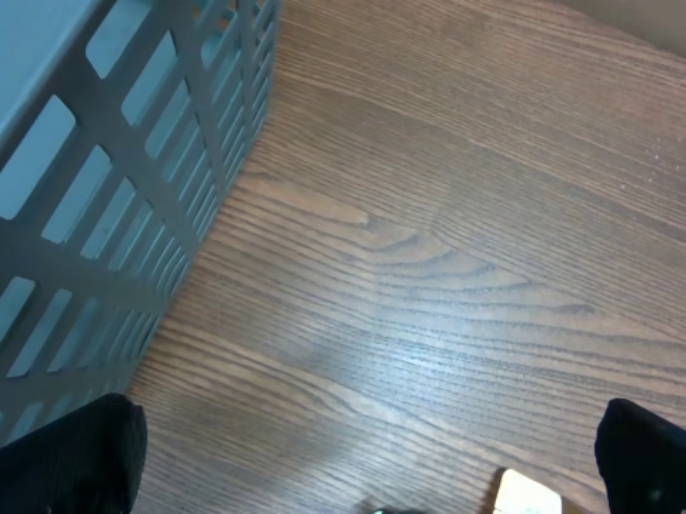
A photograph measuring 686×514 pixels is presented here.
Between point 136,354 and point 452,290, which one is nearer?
point 136,354

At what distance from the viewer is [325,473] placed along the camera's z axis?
0.999 ft

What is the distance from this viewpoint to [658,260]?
1.187ft

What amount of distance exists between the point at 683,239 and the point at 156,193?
0.399m

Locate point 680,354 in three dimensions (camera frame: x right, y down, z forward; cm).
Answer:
(26.2, 7.6, 34.7)

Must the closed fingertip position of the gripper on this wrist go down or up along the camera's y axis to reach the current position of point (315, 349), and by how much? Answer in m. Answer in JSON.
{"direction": "down", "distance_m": 0.029}

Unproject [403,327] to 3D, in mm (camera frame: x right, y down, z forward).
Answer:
(44, 50, 330)

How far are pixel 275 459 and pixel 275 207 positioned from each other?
0.172 metres

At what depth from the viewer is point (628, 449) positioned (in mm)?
82

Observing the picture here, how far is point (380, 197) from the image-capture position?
34.9 centimetres

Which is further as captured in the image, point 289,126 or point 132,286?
point 289,126

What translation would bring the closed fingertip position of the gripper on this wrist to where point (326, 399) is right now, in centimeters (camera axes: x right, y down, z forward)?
(-1.3, 6.2, 21.9)

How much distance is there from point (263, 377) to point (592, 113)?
13.45 inches

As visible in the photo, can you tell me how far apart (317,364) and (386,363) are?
4.8cm

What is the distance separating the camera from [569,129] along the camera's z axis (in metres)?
0.379

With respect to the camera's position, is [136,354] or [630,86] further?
[630,86]

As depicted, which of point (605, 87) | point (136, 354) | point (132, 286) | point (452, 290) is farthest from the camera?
point (605, 87)

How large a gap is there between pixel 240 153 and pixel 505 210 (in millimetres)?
203

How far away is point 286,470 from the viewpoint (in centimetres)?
30.3

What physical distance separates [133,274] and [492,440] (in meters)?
0.258

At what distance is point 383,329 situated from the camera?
0.329 m

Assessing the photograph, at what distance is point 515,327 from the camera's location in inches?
13.32

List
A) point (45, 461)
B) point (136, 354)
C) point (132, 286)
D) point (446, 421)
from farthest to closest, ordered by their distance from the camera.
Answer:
point (446, 421), point (136, 354), point (132, 286), point (45, 461)

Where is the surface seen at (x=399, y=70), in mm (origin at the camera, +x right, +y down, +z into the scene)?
(46, -151, 374)

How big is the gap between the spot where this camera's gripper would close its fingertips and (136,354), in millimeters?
210

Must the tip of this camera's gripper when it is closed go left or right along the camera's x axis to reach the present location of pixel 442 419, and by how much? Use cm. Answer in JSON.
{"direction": "right", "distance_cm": 6.7}

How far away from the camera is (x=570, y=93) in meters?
0.387
